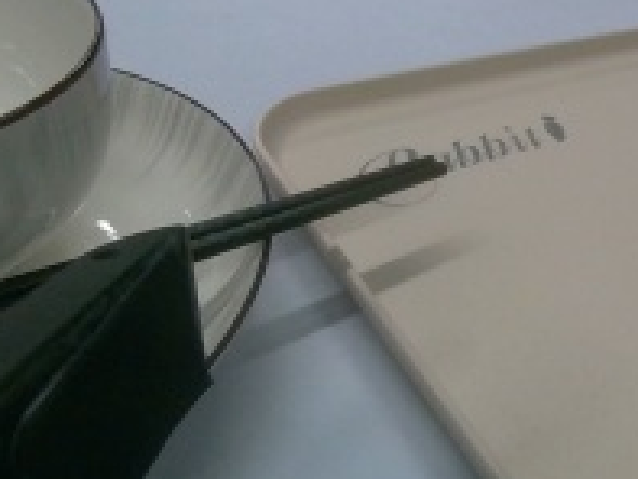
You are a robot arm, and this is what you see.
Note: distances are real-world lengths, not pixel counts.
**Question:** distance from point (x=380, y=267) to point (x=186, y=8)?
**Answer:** ~20.1 cm

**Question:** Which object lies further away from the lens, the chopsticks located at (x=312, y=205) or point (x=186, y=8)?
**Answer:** point (x=186, y=8)

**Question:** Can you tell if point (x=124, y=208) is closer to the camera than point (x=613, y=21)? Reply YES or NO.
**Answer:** YES

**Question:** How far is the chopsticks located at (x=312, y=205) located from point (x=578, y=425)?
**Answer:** ~9.3 cm

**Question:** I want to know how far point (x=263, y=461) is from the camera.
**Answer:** ~17.8 cm

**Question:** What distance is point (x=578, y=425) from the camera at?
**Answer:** ~18.1 cm

